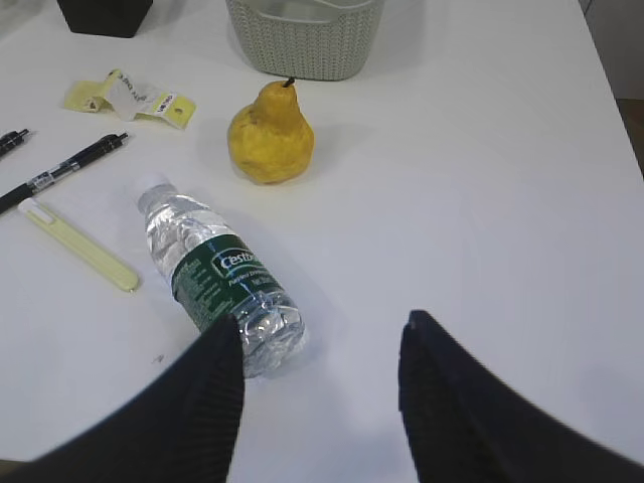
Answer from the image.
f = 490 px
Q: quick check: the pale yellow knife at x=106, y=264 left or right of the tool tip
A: Left.
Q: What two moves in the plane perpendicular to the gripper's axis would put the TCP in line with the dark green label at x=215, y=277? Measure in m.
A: To center the dark green label at x=215, y=277 on the tool axis, the gripper moves 0.064 m to the left and 0.091 m down.
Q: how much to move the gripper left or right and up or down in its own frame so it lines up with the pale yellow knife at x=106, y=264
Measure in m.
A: The gripper should go 0.159 m to the left and 0.114 m down.
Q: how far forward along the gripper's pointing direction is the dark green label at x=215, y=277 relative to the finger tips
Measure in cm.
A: Around 17.9 cm to go.
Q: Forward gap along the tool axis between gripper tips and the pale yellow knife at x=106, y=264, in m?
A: 0.239 m forward.
